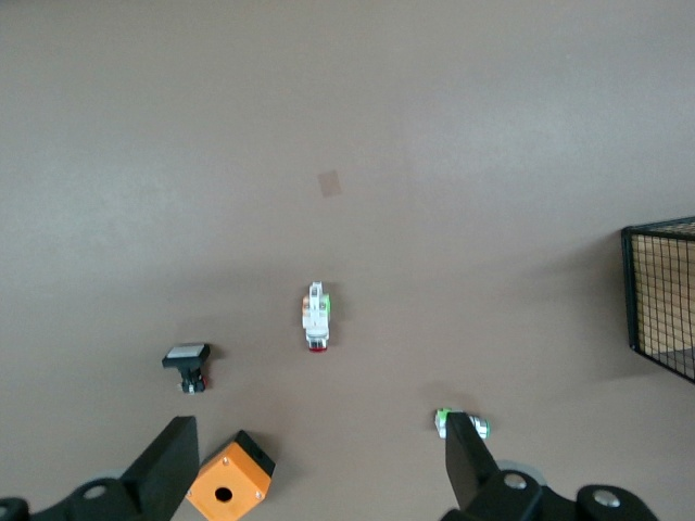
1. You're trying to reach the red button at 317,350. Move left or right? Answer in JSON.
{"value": "left"}
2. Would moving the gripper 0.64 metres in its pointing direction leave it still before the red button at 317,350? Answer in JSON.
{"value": false}
